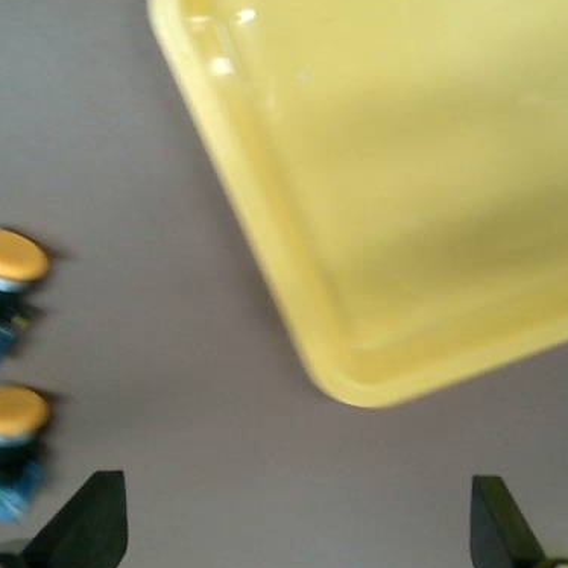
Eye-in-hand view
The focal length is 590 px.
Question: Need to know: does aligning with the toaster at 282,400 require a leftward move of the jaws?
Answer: The camera can't see the toaster from here.

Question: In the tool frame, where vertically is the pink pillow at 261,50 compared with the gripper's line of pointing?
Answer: The camera can't see the pink pillow from here.

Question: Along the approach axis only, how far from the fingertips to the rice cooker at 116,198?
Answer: I don't see a rice cooker.

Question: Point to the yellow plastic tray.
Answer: 492,134

